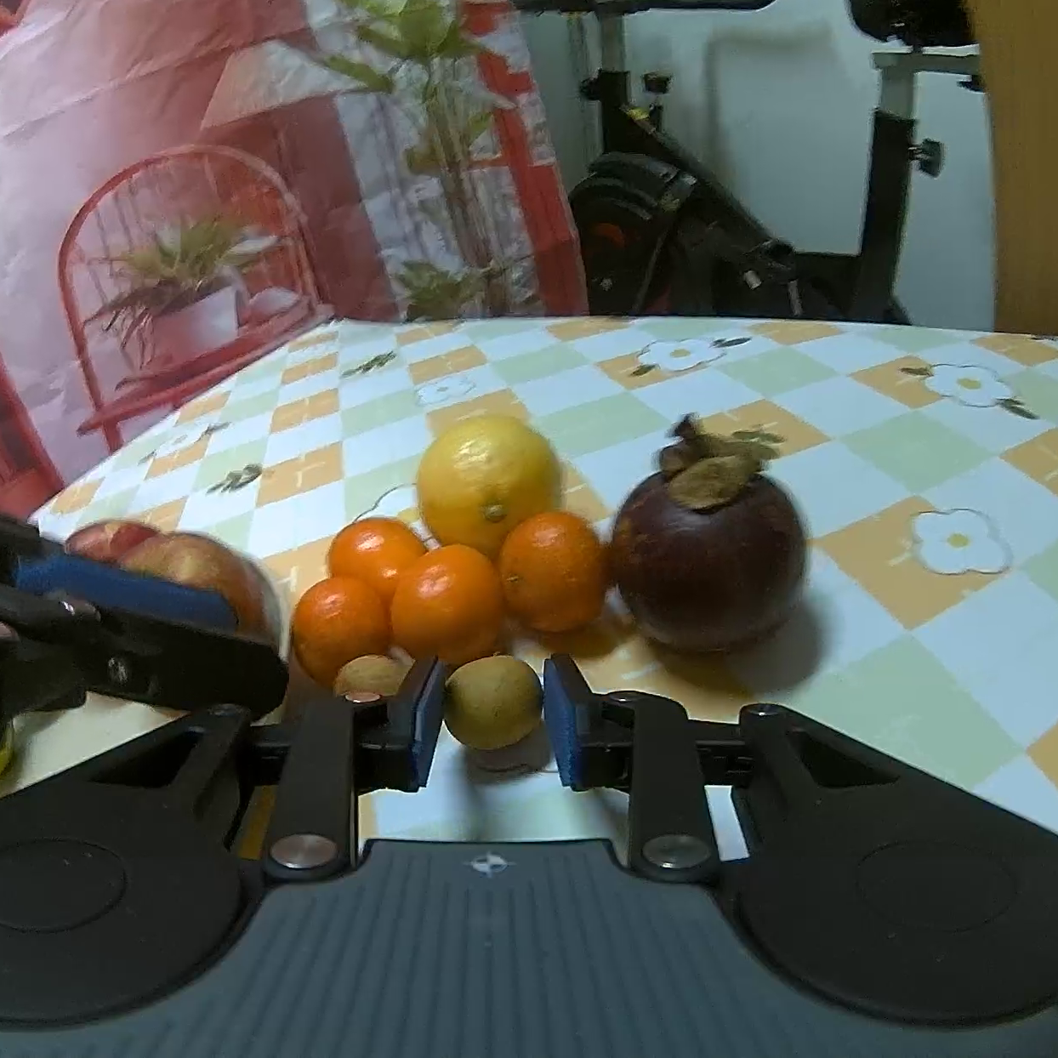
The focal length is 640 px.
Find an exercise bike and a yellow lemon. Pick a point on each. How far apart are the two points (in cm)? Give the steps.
Exercise bike: at (665, 241), depth ~ 107.9 cm
Yellow lemon: at (491, 472), depth ~ 21.1 cm
Difference across the image ~ 59.4 cm
Depth difference = 107.9 - 21.1 = 86.8 cm
Straight-line distance = sqrt(difference across the image**2 + depth difference**2) = sqrt(59.4**2 + 86.8**2) = 105.2 cm
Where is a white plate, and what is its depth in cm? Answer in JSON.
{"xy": [51, 741], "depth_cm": 20.8}
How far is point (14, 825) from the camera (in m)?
0.05
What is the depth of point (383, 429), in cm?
38.8
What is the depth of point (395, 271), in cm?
103.9
